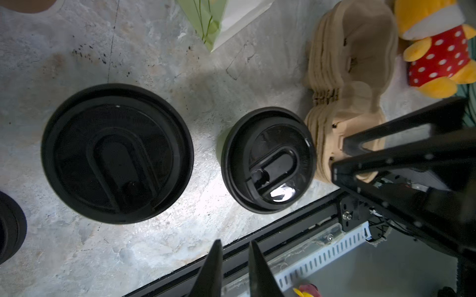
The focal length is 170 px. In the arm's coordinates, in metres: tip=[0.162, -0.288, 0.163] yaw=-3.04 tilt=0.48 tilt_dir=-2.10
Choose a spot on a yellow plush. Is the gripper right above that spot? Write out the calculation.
Yellow plush: pixel (430, 21)
Going straight down, the gripper lands at: (201, 181)
Gap right in the image ~ 0.353 m
Gap up in the image ~ 0.230 m
Image right, in the arm's axes = (cos(yaw), sin(yaw)) = (cos(-3.04), sin(-3.04)) = (-0.995, -0.101)
Image up, in the arm's axes = (-sin(yaw), cos(yaw)) = (0.101, -0.995)
Move = gap right * image right + gap up * image up = 0.353 * (-0.995, -0.101) + 0.230 * (0.101, -0.995) = (-0.328, -0.265) m
New position = tip + move = (0.162, -0.288) + (-0.328, -0.265) = (-0.166, -0.553) m
Distance to move = sqrt((-0.328)**2 + (-0.265)**2) = 0.422 m
Lined up (within 0.02 m)? 0.422 >= 0.02, so no
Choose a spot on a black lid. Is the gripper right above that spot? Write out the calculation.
Black lid: pixel (118, 149)
Going straight down, the gripper lands at: (201, 181)
Gap right in the image ~ -0.062 m
Gap up in the image ~ 0.053 m
Image right, in the arm's axes = (cos(yaw), sin(yaw)) = (cos(-3.04), sin(-3.04)) = (-0.995, -0.101)
Image up, in the arm's axes = (-sin(yaw), cos(yaw)) = (0.101, -0.995)
Move = gap right * image right + gap up * image up = -0.062 * (-0.995, -0.101) + 0.053 * (0.101, -0.995) = (0.067, -0.046) m
New position = tip + move = (0.162, -0.288) + (0.067, -0.046) = (0.229, -0.334) m
Distance to move = sqrt(0.067**2 + (-0.046)**2) = 0.081 m
Lined up (within 0.02 m)? 0.081 >= 0.02, so no
